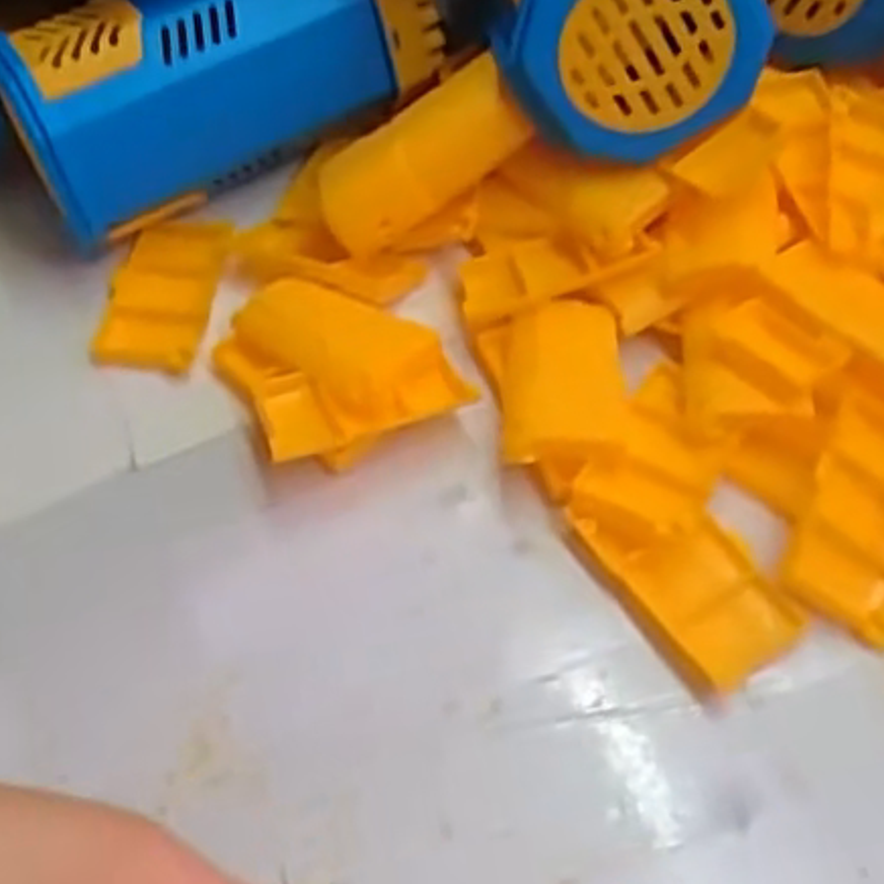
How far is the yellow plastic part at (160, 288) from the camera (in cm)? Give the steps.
Endpoints: (184, 220), (139, 370)
Real size ≈ 5.5 cm
Apparent size = √((184 − 139)² + (370 − 220)²) = 157 px
Focal length ≈ 1200 px
Depth = focal length × real size ÷ apparent size = 1200 × 5.5 ÷ 157 = 42.0 cm
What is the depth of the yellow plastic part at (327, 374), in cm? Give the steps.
Endpoints: (257, 439), (439, 337)
Real size ≈ 6.8 cm
Apparent size = √((439 − 257)² + (439 − 337)²) = 209 px
Depth = focal length × real size ÷ apparent size = 1200 × 6.8 ÷ 209 = 39.0 cm
